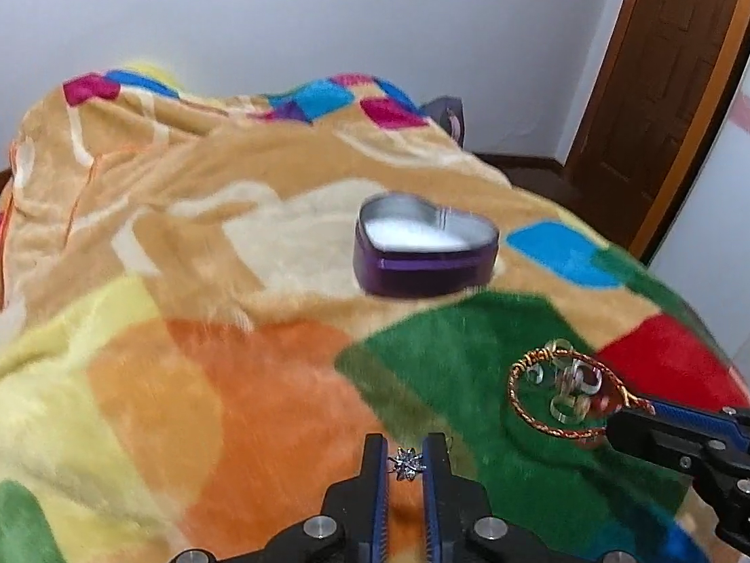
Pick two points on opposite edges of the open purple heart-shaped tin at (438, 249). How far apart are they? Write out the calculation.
Physical size: about 9.4 cm
Endpoints: (354, 241), (497, 255)
Size in the image = sqrt((497 - 354)^2 + (255 - 241)^2) = 144 px
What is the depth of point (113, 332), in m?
0.160
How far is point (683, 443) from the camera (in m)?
0.125
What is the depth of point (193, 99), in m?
0.604
